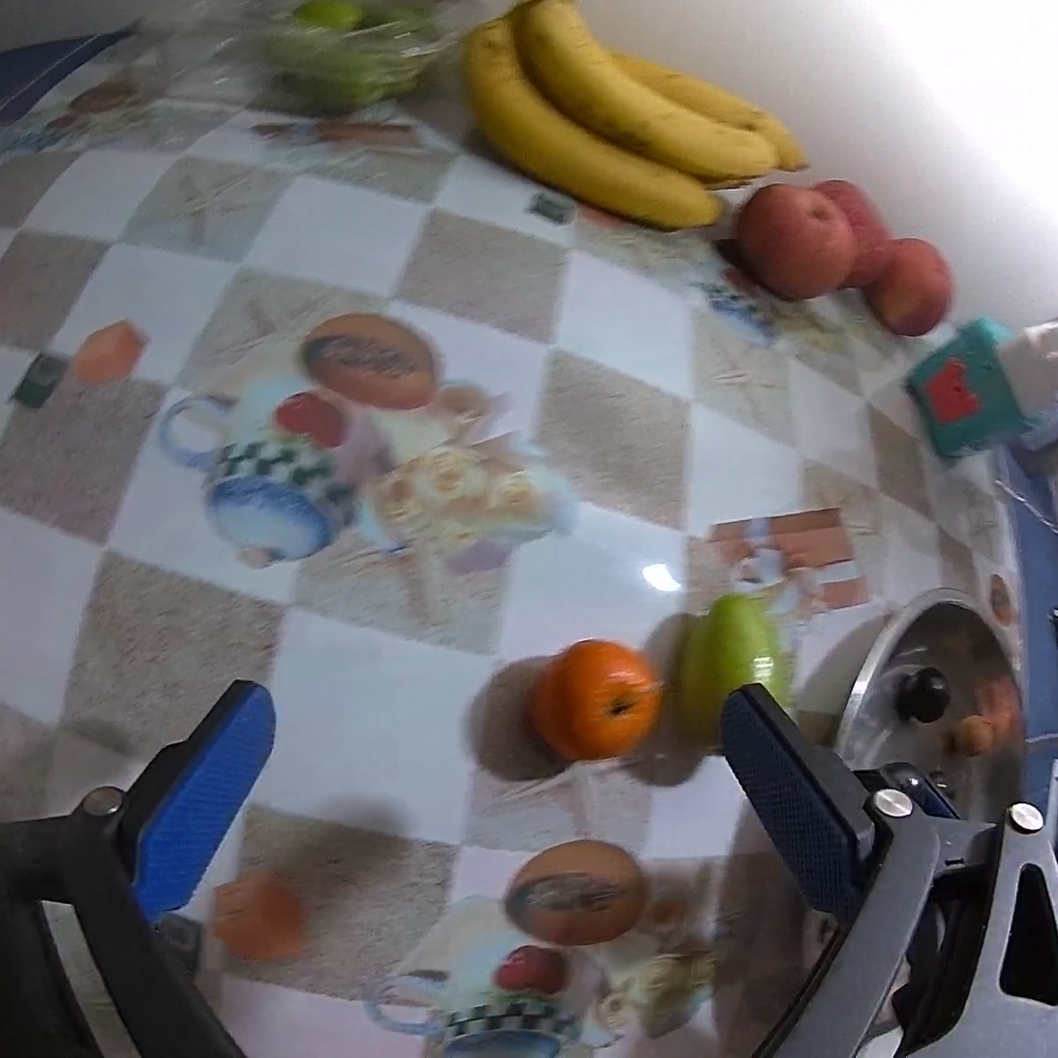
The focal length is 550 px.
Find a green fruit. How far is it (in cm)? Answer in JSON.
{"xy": [731, 647], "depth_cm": 16.3}
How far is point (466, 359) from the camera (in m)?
0.202
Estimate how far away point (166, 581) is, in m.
0.150
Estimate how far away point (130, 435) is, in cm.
15.8
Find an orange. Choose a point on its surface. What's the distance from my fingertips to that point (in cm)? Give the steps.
Where the fingertips would meet: pixel (493, 667), depth: about 13.1 cm
Orange: pixel (597, 696), depth: about 14.7 cm
Forward = object depth - fingertip depth = 14.7 - 13.1 = 1.6 cm
Right of the fingertips: about 2.9 cm
Down from the fingertips: about 1.4 cm
Straight-line distance = sqrt(forward^2 + right^2 + down^2) = sqrt(1.6^2 + 2.9^2 + 1.4^2) = 3.6 cm
